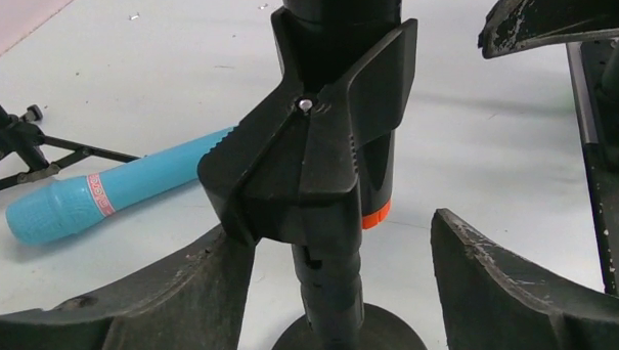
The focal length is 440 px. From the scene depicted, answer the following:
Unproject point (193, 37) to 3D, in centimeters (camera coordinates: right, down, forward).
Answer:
(-15.0, -18.0, 58.4)

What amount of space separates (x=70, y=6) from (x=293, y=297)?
23.82 inches

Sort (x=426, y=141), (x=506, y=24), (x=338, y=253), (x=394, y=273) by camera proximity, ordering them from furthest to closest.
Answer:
1. (x=426, y=141)
2. (x=394, y=273)
3. (x=506, y=24)
4. (x=338, y=253)

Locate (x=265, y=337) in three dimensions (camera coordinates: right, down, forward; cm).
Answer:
(-2.9, 11.0, 30.6)

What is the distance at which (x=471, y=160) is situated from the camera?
1.266 ft

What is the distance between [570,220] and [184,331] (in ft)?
1.106

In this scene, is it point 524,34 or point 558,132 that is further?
point 558,132

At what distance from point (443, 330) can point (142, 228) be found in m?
0.254

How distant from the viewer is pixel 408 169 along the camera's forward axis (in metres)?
0.389

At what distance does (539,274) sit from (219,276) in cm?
7.2

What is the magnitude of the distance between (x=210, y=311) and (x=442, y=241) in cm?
6.9

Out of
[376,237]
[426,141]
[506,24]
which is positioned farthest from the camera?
[426,141]

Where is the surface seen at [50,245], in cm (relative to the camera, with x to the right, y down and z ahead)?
(-21.3, 5.8, 38.4)

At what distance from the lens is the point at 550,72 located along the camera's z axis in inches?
17.89

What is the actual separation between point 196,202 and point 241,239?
0.297 m

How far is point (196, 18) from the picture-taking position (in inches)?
24.31

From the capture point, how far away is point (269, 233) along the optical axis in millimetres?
105

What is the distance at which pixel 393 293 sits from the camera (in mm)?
314

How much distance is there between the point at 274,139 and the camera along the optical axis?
105mm

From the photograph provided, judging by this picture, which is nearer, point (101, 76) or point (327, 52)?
point (327, 52)

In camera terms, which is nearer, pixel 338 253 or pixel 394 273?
pixel 338 253

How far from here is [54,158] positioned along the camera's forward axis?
45.6 centimetres

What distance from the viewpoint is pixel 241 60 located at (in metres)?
0.535
